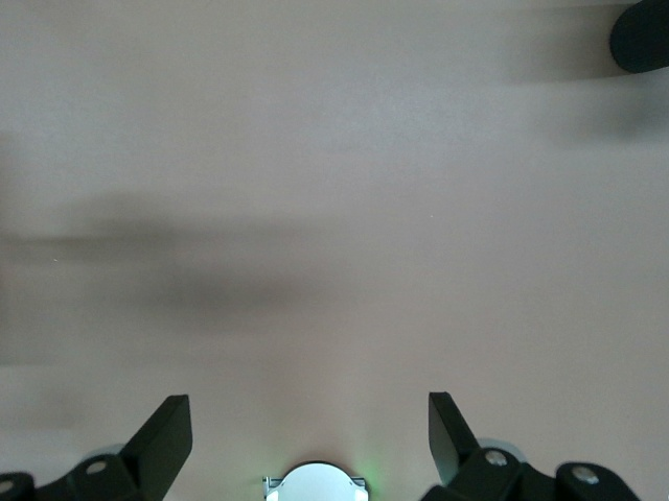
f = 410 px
So how far away from us is the surface at 139,280 in this picture? A rough figure will do.
Answer: The camera is 672 millimeters from the surface at 139,280.
From the camera, how far is the surface at 291,87? A rough figure will do.
Answer: Approximately 604 millimeters.
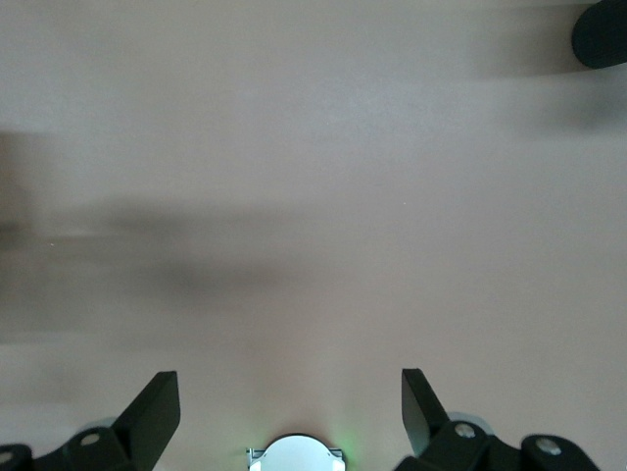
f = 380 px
So how far away from us is the surface at 333,351 in this picture? A rough figure will do.
Answer: The camera is 711 millimeters from the surface at 333,351.
From the camera, how far is the surface at 580,337? A rough figure will do.
Answer: Approximately 705 millimeters.
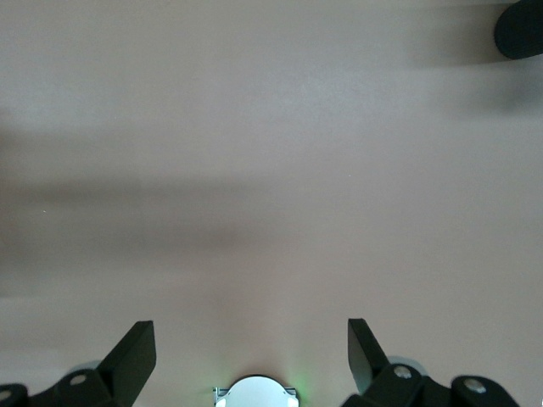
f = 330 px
So how far away from us is the surface at 488,302 in this picture? A rough figure will do.
Answer: The camera is 712 millimeters from the surface at 488,302.
From the camera, how far is the surface at 14,111? A rough figure will do.
Answer: Approximately 618 millimeters.
